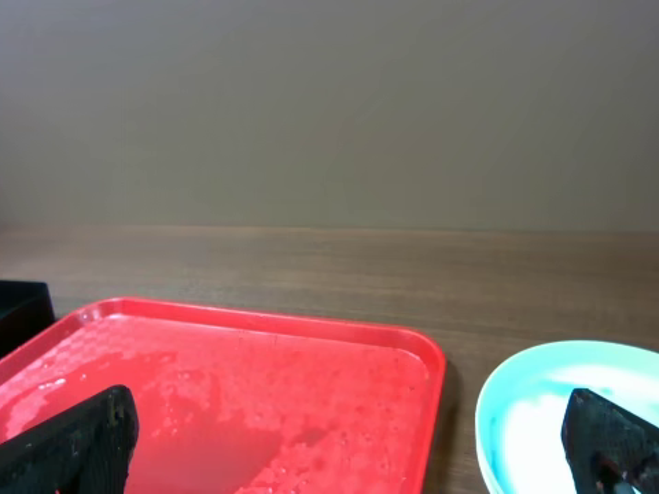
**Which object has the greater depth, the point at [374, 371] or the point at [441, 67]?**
the point at [441, 67]

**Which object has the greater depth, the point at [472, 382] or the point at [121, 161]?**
the point at [121, 161]

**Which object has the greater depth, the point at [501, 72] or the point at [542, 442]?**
the point at [501, 72]

